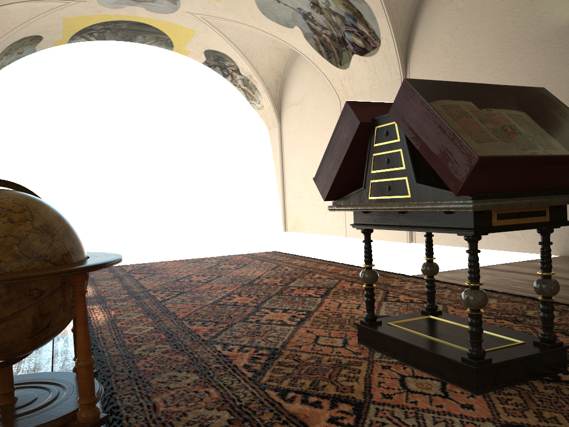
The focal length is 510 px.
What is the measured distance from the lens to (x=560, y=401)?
2869 millimetres

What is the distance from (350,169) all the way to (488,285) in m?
3.69

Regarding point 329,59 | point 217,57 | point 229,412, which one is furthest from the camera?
point 217,57

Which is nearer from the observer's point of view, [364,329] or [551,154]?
[551,154]

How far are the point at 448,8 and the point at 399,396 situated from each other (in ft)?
34.6

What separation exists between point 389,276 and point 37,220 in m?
5.95

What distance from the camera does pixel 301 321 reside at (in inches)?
200

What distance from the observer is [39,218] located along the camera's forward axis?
255 centimetres

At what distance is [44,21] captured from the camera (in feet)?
50.8

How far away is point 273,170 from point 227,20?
6.52m

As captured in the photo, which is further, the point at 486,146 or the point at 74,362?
the point at 74,362

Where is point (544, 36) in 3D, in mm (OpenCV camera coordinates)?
(4723, -3204, 9238)

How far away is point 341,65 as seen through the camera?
14.8 meters

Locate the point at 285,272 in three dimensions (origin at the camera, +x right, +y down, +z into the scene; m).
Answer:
(0.02, 1.00, 8.64)

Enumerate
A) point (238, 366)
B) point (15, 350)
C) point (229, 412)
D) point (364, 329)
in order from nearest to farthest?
1. point (15, 350)
2. point (229, 412)
3. point (238, 366)
4. point (364, 329)

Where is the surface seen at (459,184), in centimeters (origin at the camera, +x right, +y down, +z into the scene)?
(96, -16, 277)

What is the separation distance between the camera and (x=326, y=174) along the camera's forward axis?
4.12 meters

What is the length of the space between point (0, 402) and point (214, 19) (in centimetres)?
1554

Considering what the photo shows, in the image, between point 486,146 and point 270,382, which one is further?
point 270,382

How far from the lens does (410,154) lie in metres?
3.29

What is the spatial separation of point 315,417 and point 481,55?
9772mm

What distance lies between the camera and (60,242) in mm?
2568

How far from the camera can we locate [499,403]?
2880 millimetres
